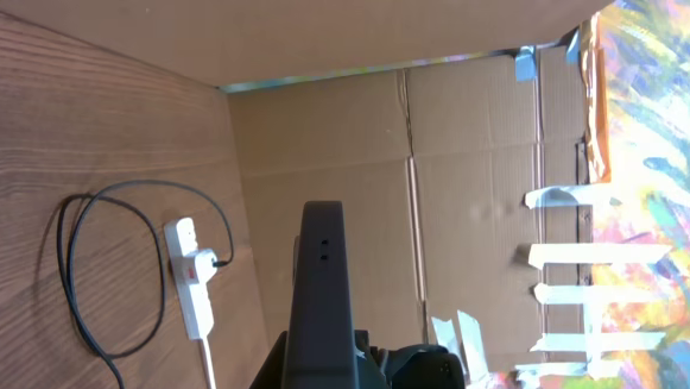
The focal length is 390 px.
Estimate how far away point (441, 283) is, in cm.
100.6
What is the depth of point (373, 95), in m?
0.938
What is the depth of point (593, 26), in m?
0.874
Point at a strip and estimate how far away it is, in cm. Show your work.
Location: (600, 253)
Edge pixels: (528, 256), (666, 252)
Size in the image = sqrt((666 - 528)^2 + (256 - 252)^2) = 138 px
True size ≈ 32.8 cm
Depth = focal length * true size / size in the image = 390 * 32.8 / 138 = 92.7 cm
